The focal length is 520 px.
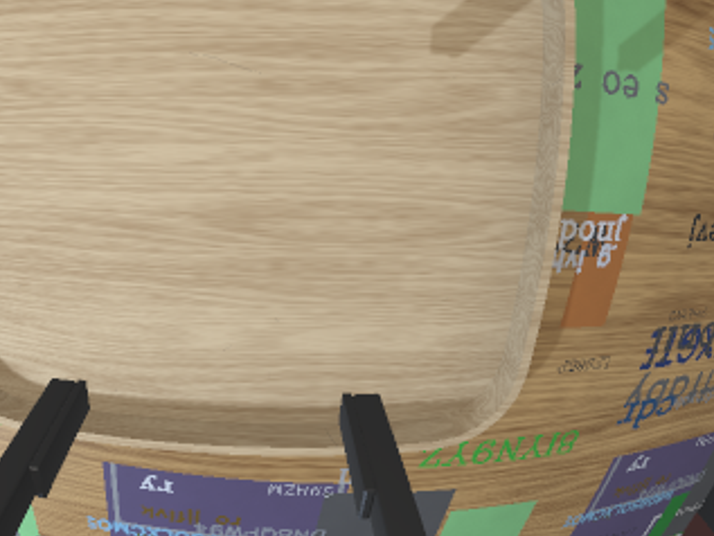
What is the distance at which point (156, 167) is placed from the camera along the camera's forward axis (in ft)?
0.648

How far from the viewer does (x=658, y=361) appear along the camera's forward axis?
0.965 feet

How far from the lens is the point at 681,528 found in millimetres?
393

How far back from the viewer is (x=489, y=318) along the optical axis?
0.824ft

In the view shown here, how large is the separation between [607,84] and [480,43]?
0.072 metres

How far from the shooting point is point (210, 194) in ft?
0.675

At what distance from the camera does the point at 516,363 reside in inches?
9.67

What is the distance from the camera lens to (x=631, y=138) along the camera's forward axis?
23.5 centimetres

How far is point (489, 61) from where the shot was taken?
0.205 meters

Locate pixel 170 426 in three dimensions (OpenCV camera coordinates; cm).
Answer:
(-8.7, 8.1, 23.9)

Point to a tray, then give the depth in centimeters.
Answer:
(237,158), 20.2 centimeters

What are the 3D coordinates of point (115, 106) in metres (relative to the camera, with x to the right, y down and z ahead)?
(-0.096, -0.063, 0.185)
